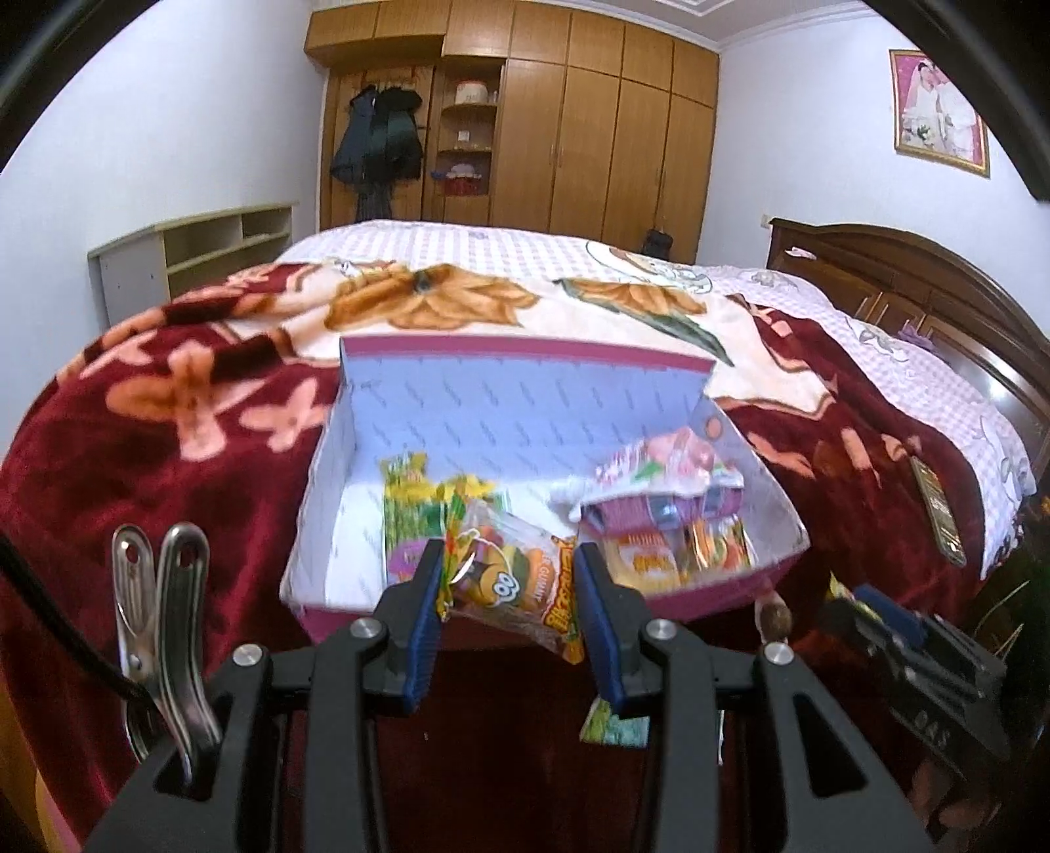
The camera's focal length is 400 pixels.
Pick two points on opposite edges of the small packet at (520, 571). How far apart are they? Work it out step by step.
Physical size ≈ 3.3 cm
Edge pixels: (502, 628), (536, 527)
Size in the image = √((536 − 502)² + (628 − 527)²) = 107 px
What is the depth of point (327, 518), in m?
0.216
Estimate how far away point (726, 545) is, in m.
0.219
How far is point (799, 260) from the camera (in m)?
1.486
